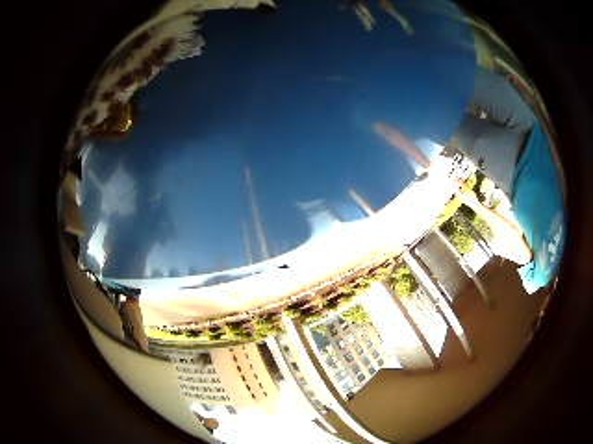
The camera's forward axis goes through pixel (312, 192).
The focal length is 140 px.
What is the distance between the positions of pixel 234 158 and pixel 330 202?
10.8 centimetres

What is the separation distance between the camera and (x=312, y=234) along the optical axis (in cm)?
18.7

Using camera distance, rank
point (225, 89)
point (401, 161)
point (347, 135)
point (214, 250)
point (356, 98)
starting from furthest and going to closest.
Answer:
point (401, 161) → point (214, 250) → point (347, 135) → point (356, 98) → point (225, 89)

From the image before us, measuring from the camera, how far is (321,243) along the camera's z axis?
22.2 centimetres

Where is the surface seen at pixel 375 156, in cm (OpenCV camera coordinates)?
(7.1, -5.3, 13.4)

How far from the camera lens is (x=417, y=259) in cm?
621.9

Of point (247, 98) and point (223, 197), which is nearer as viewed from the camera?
point (247, 98)

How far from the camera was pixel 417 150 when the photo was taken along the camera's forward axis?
0.16m

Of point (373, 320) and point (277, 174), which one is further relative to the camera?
point (373, 320)

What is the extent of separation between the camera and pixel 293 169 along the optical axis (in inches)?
4.18

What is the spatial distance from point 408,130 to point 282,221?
17.7 cm

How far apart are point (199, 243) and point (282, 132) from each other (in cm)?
12.6

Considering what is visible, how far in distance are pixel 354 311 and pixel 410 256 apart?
4.34 meters

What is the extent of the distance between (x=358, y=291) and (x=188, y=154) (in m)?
6.92

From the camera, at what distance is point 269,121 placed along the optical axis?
0.245 feet

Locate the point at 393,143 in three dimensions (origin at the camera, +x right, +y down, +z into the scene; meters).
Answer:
(0.095, -0.071, 0.132)

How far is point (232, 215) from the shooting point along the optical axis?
0.11 m

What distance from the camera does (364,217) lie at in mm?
228

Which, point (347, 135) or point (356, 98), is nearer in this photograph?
point (356, 98)

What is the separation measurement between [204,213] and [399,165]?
22.8 centimetres

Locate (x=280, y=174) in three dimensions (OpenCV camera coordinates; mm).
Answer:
(-21, -24, 105)

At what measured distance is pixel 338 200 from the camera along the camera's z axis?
0.16m

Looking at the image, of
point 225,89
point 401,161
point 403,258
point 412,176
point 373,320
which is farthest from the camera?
point 403,258
